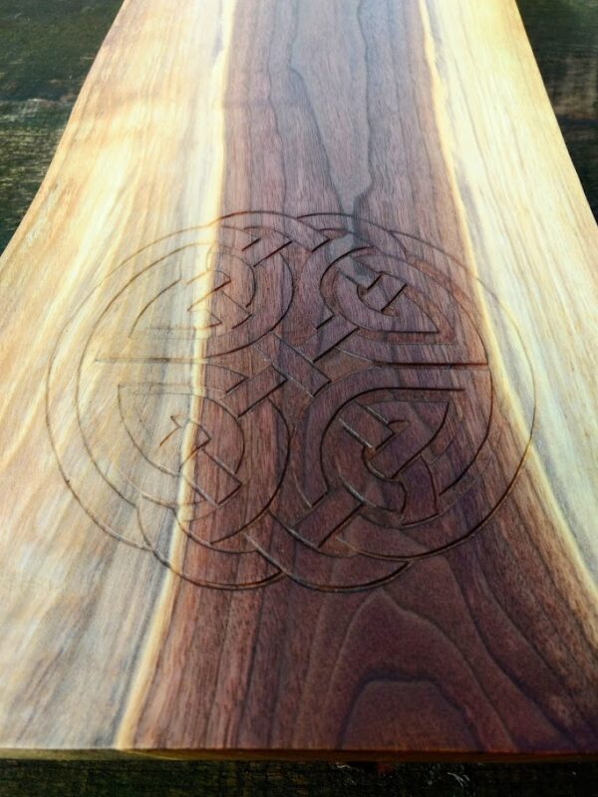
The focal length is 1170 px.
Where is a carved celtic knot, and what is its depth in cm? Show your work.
Location: (290, 403)
Endpoints: (47, 399), (533, 403)
Size in the image = √((533 - 47)² + (403 - 399)²) = 486 px
Physical size ≈ 18.0 cm
Depth = focal length · physical size / size in the image = 1170 · 18.0 / 486 = 43.3 cm
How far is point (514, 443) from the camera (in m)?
0.418
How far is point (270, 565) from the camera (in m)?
0.394
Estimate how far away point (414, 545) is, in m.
0.398
